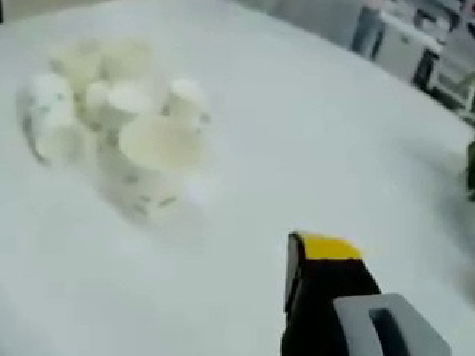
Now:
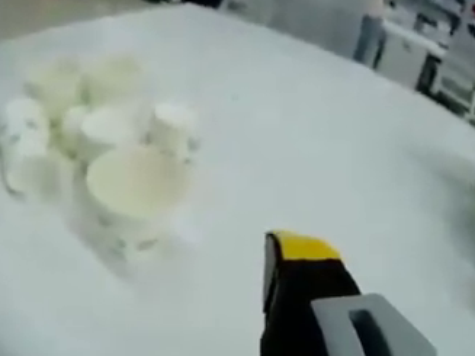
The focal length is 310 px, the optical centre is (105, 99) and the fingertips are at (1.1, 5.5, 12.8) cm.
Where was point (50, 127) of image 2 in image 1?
[74, 100]
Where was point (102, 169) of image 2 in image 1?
[129, 133]
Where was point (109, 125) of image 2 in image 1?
[132, 97]
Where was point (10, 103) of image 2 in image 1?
[39, 78]
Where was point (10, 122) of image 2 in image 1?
[40, 95]
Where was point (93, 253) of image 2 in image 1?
[117, 211]
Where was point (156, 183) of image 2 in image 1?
[175, 148]
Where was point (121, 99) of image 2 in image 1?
[138, 76]
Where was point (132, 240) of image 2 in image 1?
[155, 197]
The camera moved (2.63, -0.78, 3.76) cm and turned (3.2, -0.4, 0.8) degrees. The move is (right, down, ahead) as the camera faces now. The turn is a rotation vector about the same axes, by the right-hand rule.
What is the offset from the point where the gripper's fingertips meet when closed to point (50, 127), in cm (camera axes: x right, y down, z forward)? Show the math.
In image 1: (74, 100)
Lens distortion: small
With the camera's turn undone = (74, 100) rotated by (-3.2, 0.4, -0.8) degrees = (76, 118)
Disparity in x = 76 - 50 = 26 px
Pixels from centre = 76 - 105 = -29 px
Depth = (focal length · move right - pixels from centre · move ahead) / disparity = (310 · 2.63 - (-29) · 3.76) / 26 = (815.3 - (-109.04)) / 26 = 924.34 / 26 = 35.6 cm
Right of the camera = (x - centre x) · depth / focal length = (50 - 105) · 35.6 / 310 = -6.3 cm
Down from the camera = (y - centre y) · depth / focal length = (127 - 99) · 35.6 / 310 = 3.2 cm
Offset = (right, down, depth) - fingertips = (-6.3, 3.2, 35.6) - (1.1, 5.5, 12.8) = (-7.4, -2.3, 22.8) cm
Would the fingertips close on that exact spot? no
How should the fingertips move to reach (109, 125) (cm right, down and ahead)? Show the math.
In image 1: (132, 97)
Lens distortion: small
With the camera's turn undone = (132, 97) rotated by (-3.2, 0.4, -0.8) degrees = (134, 114)
Disparity in x = 134 - 109 = 25 px
Pixels from centre = 134 - 105 = 29 px
Depth = (focal length · move right - pixels from centre · move ahead) / disparity = (310 · 2.63 - 29 · 3.76) / 25 = (815.3 - 109.04) / 25 = 706.26 / 25 = 28.3 cm
Right of the camera = (x - centre x) · depth / focal length = (109 - 105) · 28.3 / 310 = 0.4 cm
Down from the camera = (y - centre y) · depth / focal length = (125 - 99) · 28.3 / 310 = 2.4 cm
Offset = (right, down, depth) - fingertips = (0.4, 2.4, 28.3) - (1.1, 5.5, 12.8) = (-0.7, -3.1, 15.5) cm
Would the fingertips close on that exact spot? no
